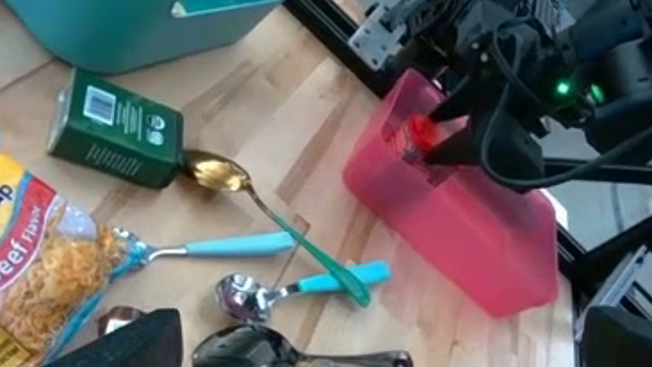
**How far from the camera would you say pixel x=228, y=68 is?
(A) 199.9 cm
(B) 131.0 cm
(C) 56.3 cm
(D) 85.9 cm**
C

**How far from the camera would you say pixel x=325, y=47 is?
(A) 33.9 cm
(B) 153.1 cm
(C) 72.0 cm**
C

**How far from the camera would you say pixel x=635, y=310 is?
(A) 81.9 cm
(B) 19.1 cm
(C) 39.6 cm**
A

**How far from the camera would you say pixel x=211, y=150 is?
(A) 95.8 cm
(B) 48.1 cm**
B

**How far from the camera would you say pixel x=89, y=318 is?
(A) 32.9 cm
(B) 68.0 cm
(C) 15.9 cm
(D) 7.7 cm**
A

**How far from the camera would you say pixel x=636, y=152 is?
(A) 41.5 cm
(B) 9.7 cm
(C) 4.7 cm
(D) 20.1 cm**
A

